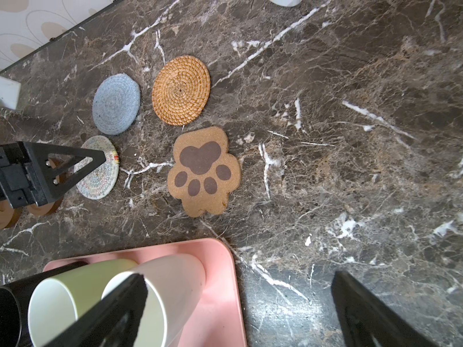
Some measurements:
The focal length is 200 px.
Which is farther from the fingertips of the gripper in this image, the rattan coaster located at (182, 81) or the paw-shaped coaster located at (205, 174)?
A: the rattan coaster
B: the paw-shaped coaster
=> A
which is farther from the gripper fingertips, the light green mug or the blue-grey coaster located at (117, 100)?
A: the light green mug
B: the blue-grey coaster
=> B
